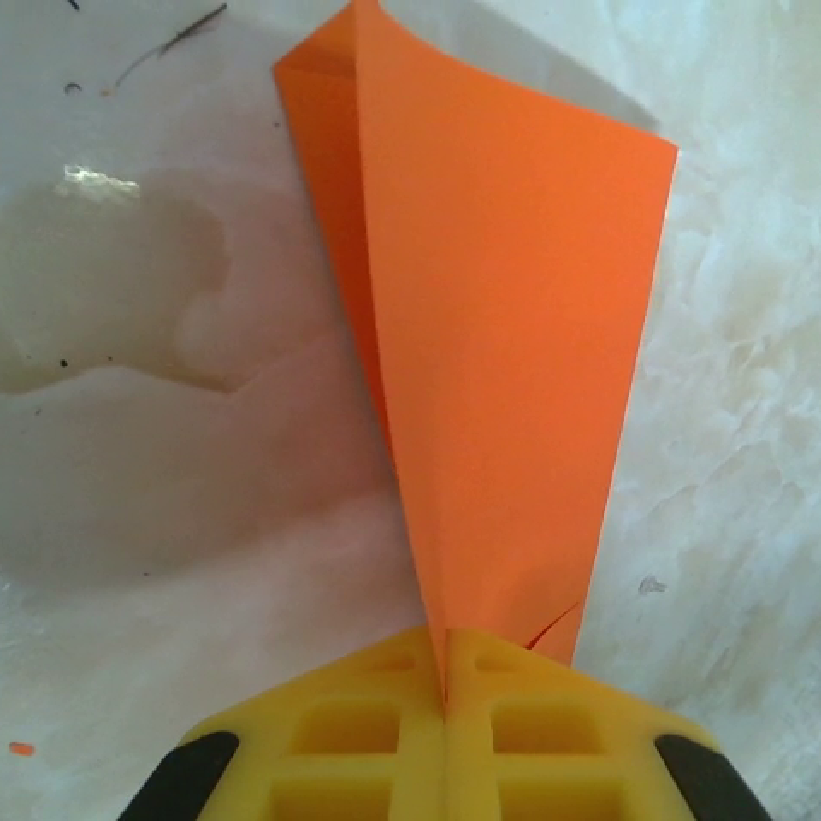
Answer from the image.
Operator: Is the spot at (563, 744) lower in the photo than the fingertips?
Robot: Yes.
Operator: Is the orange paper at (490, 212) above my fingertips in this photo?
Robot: Yes.
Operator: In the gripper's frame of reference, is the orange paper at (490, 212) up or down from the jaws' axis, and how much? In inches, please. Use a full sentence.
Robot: The up/down move of the end effector in its own frame that lines it up with the orange paper is 2.1 inches up.
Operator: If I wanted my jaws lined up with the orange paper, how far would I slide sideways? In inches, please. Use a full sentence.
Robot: Centering the tool tip on the orange paper calls for a sideways translation of 0.3 inches to the right.
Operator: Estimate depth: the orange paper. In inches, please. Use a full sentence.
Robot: The depth of the orange paper is 4.4 inches.
